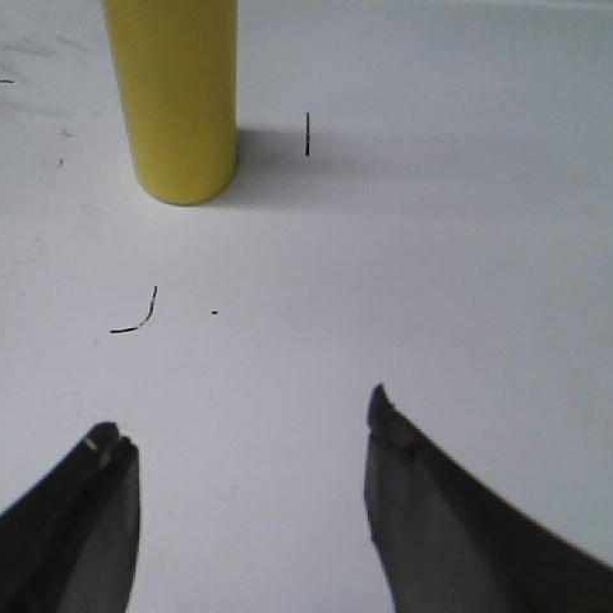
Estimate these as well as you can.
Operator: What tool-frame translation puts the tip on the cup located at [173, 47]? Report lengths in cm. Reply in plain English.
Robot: To get to the cup: 3.2 cm to the left, 7.4 cm up and 20.0 cm forward.
